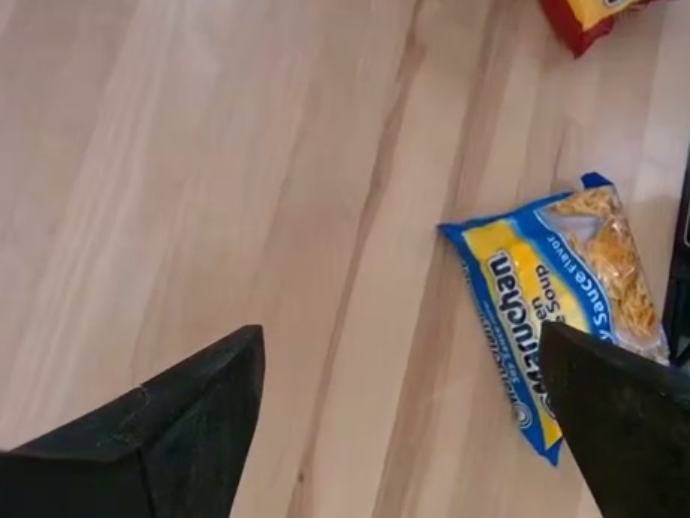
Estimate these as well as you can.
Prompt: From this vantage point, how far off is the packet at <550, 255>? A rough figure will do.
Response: 28 cm

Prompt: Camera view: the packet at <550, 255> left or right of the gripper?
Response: right

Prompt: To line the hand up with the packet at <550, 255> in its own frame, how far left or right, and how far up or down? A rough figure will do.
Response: 10 cm to the right and 4 cm down

